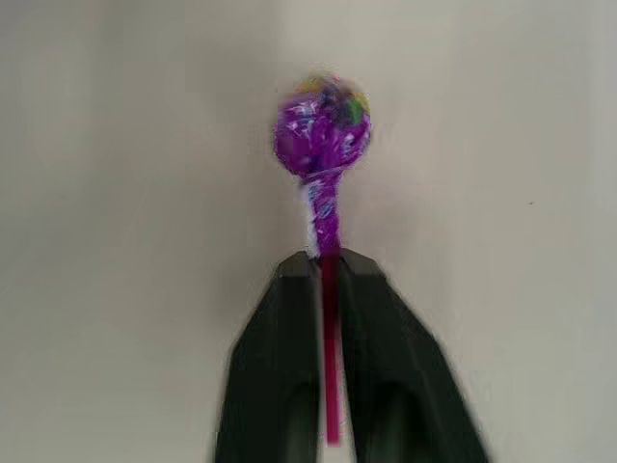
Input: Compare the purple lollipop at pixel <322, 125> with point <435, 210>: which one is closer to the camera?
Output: The purple lollipop at pixel <322, 125>
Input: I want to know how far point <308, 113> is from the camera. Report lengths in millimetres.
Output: 86 mm
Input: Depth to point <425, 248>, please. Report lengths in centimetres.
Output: 11 cm
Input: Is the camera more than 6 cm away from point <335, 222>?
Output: Yep
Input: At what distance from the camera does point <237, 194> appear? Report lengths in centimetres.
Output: 10 cm
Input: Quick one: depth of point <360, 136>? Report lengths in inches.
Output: 4 in
